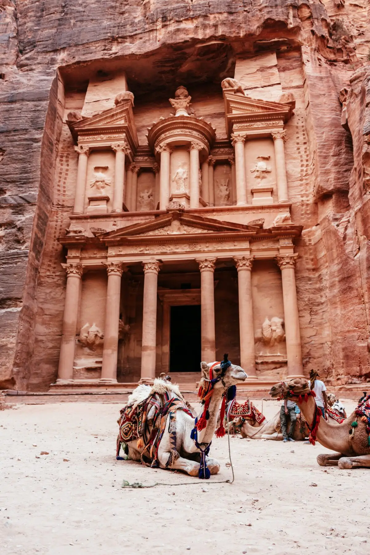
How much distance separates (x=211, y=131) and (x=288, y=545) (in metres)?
22.6

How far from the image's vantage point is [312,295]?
19.8 metres

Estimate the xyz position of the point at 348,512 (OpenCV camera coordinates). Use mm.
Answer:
(1485, 2137, 4270)

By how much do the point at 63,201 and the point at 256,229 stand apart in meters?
9.94

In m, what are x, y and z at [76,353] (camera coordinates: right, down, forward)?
(-4.64, 3.27, 20.16)

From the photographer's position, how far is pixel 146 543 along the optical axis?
11.2 feet

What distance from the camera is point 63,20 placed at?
86.9 ft

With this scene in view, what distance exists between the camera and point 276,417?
10.3 meters

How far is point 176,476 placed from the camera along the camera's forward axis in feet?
18.5

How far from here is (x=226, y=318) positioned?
2208 centimetres

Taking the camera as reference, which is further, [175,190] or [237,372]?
[175,190]

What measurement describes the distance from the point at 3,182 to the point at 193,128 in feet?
30.9

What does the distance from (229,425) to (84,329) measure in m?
11.4

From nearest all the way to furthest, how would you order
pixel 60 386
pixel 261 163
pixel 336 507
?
pixel 336 507
pixel 60 386
pixel 261 163

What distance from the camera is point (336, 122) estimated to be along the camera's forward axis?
21391mm

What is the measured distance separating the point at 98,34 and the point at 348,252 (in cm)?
1813

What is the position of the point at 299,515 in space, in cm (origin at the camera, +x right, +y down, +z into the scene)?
(101, 211, 417)

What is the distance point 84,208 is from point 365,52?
16.9m

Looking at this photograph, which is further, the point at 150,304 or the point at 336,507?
the point at 150,304

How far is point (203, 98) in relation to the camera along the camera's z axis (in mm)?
27203

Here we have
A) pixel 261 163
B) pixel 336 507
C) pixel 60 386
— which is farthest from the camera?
pixel 261 163

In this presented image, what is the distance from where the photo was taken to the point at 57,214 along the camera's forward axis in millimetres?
23062
